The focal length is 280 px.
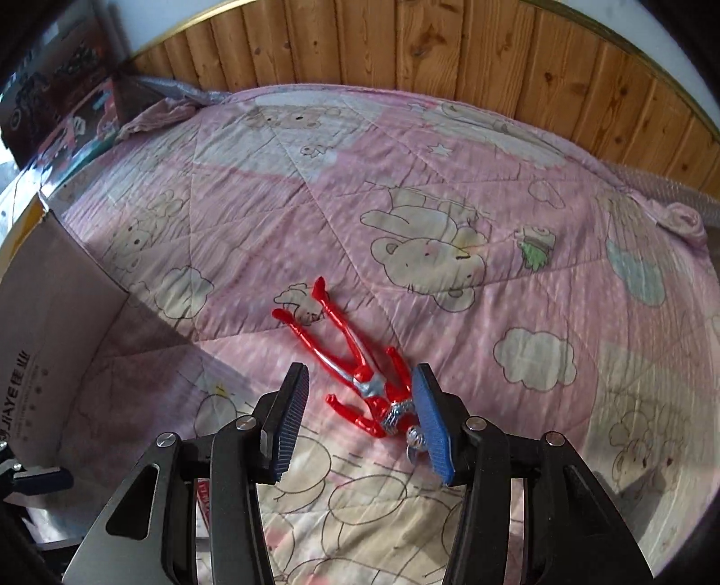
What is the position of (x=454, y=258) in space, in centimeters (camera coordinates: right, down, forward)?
(7.2, -2.9, 19.3)

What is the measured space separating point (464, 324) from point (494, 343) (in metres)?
0.024

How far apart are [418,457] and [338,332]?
8.8cm

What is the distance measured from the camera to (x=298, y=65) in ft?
1.125

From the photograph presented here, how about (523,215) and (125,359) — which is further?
(523,215)

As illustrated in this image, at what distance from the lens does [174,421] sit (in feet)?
0.468

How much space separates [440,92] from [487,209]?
24.2 cm

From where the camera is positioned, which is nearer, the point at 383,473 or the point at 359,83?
the point at 383,473

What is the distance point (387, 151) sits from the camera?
0.269m

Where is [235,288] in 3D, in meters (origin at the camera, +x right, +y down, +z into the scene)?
(-0.089, -0.007, 0.191)

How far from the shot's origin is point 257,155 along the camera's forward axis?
285 mm

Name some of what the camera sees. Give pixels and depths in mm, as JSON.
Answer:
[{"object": "pink quilt", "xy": [495, 216], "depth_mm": 214}]

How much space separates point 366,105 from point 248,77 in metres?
0.278

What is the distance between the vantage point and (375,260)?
0.196m

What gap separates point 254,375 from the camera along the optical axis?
0.520ft

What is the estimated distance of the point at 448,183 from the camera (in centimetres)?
23.8

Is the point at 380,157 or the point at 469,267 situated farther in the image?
the point at 380,157

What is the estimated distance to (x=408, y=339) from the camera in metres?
0.164
